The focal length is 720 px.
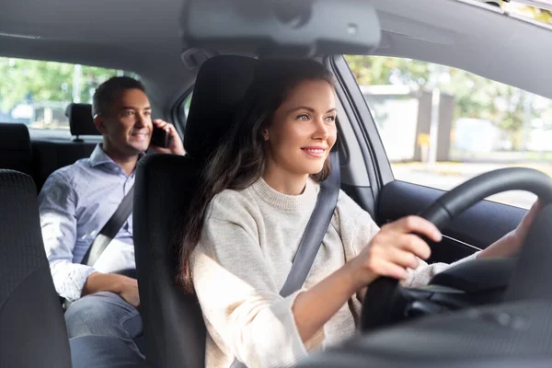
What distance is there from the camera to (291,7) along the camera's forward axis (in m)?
1.47

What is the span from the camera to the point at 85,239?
2697mm

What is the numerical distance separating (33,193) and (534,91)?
0.95m

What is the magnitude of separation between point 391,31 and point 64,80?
212 cm

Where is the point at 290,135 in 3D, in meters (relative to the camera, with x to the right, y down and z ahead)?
(0.03, -0.10, 1.53)

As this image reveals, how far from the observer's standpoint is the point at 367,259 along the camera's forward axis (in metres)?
1.07

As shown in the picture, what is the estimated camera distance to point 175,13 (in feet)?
5.51

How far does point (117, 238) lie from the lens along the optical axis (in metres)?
2.70

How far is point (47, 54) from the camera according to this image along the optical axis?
2.79m

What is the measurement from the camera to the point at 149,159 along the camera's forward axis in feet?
5.76

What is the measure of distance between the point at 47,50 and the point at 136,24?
35.8 inches

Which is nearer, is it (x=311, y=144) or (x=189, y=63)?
(x=311, y=144)

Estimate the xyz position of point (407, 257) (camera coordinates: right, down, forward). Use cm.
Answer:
(18, 10, 102)

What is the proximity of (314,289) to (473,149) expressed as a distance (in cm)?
64

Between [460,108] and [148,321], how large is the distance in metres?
0.89

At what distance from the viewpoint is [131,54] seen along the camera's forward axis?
277cm

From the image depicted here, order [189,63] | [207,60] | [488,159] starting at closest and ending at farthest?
[488,159] → [207,60] → [189,63]

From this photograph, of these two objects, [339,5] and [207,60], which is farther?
[207,60]

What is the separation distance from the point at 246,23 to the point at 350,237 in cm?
52

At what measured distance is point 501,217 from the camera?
1566 mm

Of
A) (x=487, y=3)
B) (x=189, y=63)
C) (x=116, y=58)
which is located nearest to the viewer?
(x=487, y=3)

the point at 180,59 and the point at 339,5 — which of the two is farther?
the point at 180,59

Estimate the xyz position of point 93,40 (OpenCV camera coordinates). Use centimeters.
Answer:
(-60, -47, 238)
